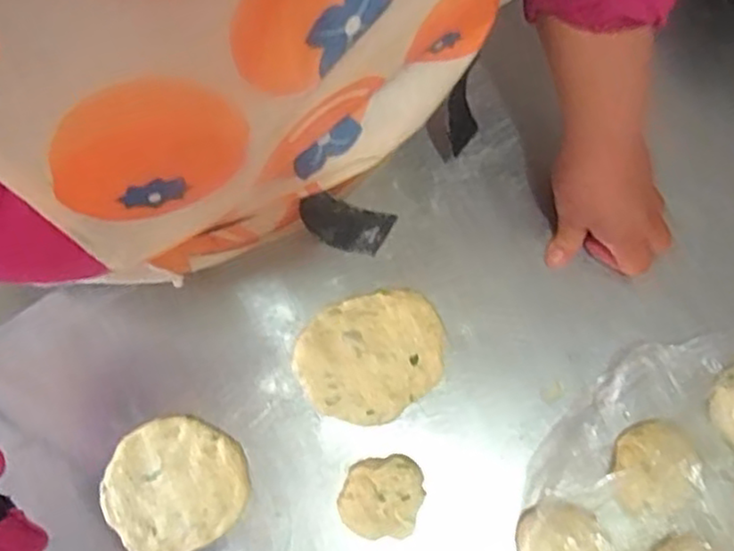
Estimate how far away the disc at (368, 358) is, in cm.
54.1
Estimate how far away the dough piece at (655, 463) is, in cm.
51.0
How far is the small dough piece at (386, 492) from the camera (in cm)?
49.5
